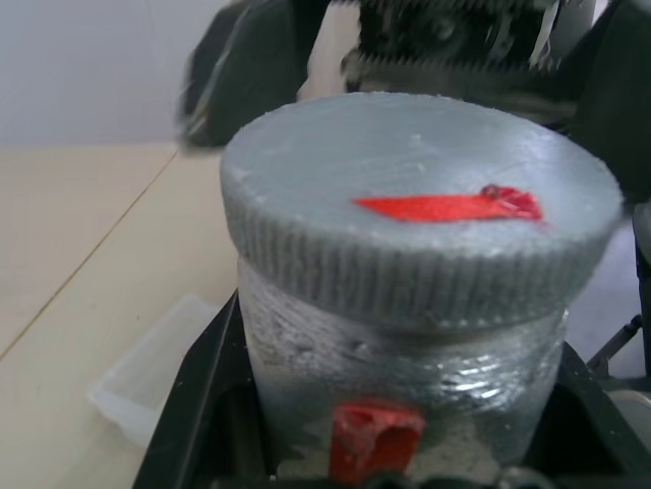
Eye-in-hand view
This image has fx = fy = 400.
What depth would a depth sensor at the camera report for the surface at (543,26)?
Approx. 3.6 in
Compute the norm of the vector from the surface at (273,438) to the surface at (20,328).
Approx. 13.4 in
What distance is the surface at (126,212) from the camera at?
Approx. 18.1 in
